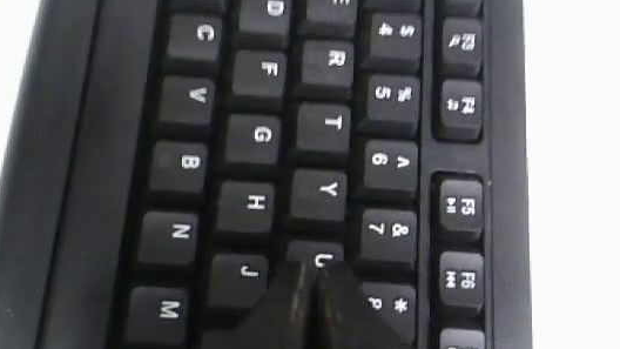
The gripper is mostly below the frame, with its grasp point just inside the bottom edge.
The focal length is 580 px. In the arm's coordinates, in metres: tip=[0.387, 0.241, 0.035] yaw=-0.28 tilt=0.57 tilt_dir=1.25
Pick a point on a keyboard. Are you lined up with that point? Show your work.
Keyboard: pixel (257, 92)
Where the gripper would land: (307, 328)
Offset right in the image ≈ -0.015 m
Offset up in the image ≈ 0.062 m
Image right, in the arm's axes = (cos(yaw), sin(yaw)) = (cos(-0.28), sin(-0.28)) = (0.961, -0.276)
Image up, in the arm's axes = (-sin(yaw), cos(yaw)) = (0.276, 0.961)
Move = offset right × image right + offset up × image up = -0.015 × (0.961, -0.276) + 0.062 × (0.276, 0.961) = (0.003, 0.064) m
New position = tip + move = (0.387, 0.241) + (0.003, 0.064) = (0.390, 0.305) m
Length of the move = √(0.003² + 0.064²) = 0.064 m
Lined up (within 0.02 m)? 0.064 ≥ 0.02, so no
